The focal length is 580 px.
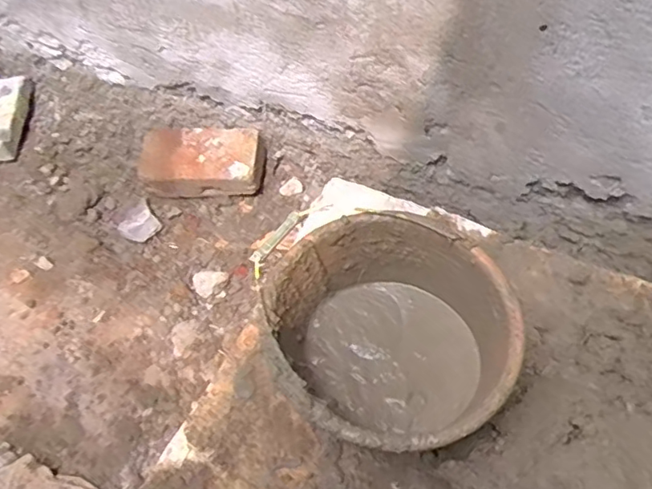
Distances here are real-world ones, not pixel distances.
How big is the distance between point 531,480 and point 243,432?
0.36 meters

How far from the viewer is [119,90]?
105.0 centimetres

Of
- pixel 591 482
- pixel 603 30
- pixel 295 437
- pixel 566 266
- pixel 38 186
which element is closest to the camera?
pixel 591 482

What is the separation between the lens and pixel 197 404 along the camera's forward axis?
0.79 m

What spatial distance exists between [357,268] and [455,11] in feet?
1.11

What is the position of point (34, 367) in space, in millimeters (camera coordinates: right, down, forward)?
(-408, 172, 822)

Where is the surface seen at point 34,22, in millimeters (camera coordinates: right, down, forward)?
(-464, -353, 937)

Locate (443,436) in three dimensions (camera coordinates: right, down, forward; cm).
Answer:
(11.5, 18.7, 55.9)

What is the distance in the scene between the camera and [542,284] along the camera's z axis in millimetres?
830

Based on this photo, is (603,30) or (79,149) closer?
(603,30)

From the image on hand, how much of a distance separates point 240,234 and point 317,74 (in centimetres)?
27.8

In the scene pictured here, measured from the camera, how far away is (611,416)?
0.63 metres

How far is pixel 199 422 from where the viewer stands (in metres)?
0.77

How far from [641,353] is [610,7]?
0.43m

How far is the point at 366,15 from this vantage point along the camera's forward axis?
2.478ft

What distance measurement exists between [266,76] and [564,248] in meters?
0.53

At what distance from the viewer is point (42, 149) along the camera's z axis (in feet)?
3.31

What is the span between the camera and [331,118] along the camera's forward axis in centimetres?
92.4

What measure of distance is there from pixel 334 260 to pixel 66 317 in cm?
42.5

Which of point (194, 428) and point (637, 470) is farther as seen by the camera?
point (194, 428)

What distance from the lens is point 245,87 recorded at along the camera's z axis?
0.95 m

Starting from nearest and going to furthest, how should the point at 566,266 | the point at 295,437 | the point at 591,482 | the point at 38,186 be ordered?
the point at 591,482
the point at 295,437
the point at 566,266
the point at 38,186

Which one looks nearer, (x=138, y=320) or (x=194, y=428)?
(x=194, y=428)
